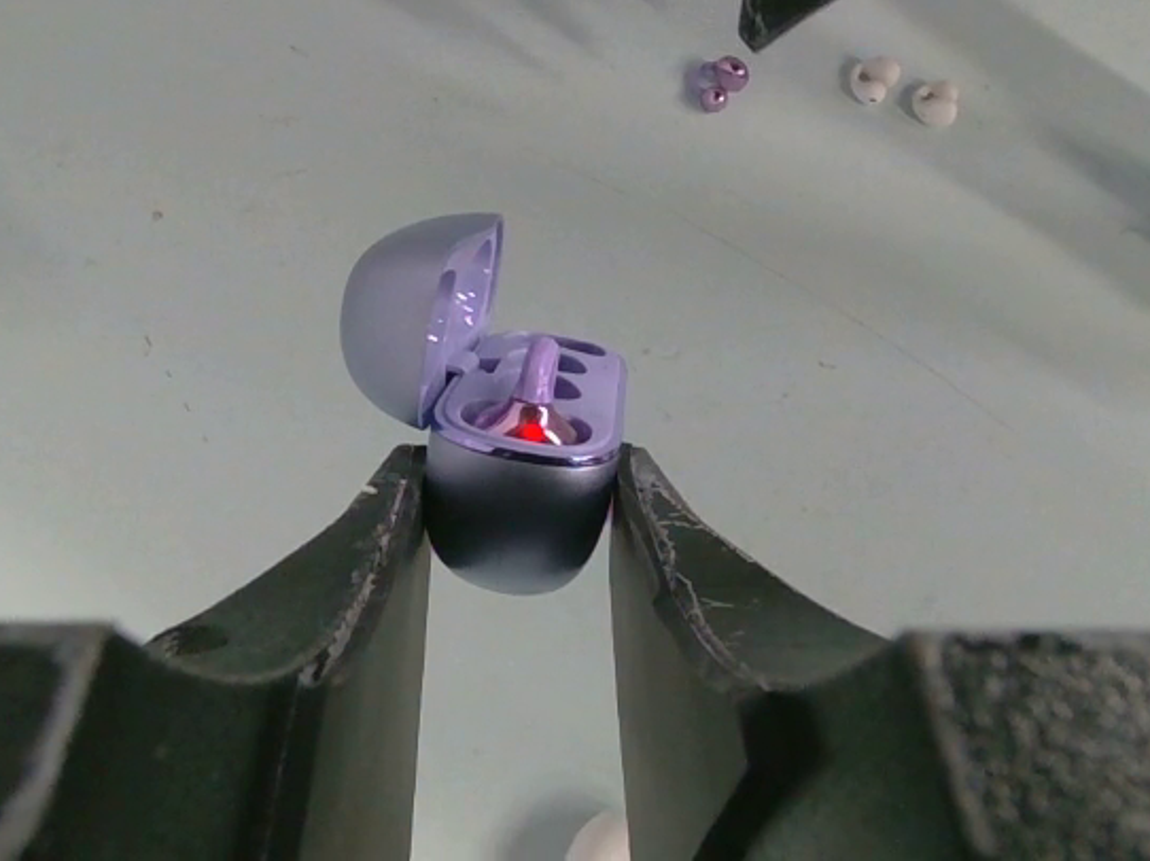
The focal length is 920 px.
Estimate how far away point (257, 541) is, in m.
0.34
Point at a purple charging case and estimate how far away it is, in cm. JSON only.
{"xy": [516, 495], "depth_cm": 12.1}
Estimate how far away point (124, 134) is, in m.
0.39
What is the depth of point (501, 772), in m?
0.31
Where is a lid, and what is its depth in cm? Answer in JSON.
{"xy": [416, 308], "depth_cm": 12.3}
